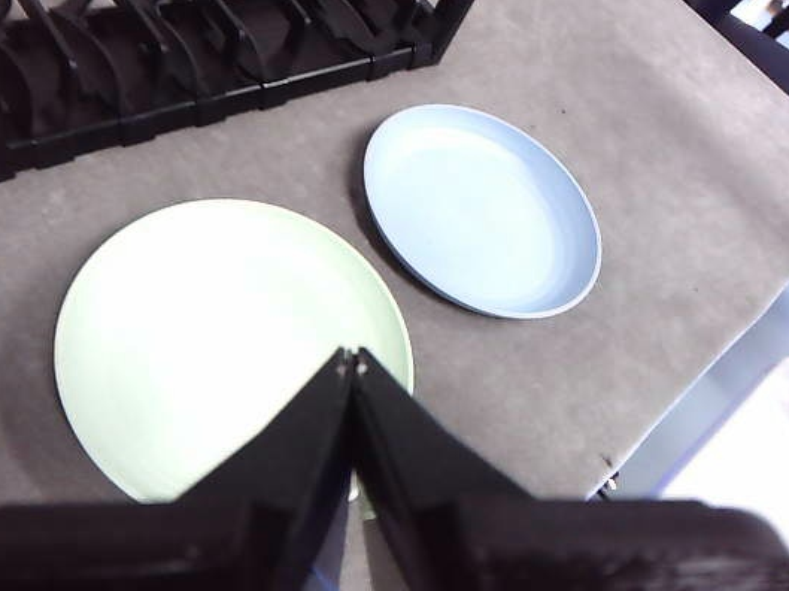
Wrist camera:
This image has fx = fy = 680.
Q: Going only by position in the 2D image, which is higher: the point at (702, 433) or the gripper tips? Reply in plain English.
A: The gripper tips are higher in the 2D image.
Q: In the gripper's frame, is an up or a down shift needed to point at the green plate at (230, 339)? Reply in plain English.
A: Move the gripper down.
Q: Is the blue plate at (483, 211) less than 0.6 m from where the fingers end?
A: Yes
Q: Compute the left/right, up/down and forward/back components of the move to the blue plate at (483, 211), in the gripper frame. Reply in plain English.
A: You'd move 0.106 m right, 0.101 m down and 0.400 m forward.
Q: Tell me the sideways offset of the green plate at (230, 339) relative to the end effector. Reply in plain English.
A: It's 0.072 m left.
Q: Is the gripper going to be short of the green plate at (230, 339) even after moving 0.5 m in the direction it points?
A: No
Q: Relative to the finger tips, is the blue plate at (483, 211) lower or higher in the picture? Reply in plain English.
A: The blue plate at (483, 211) is higher in the picture.
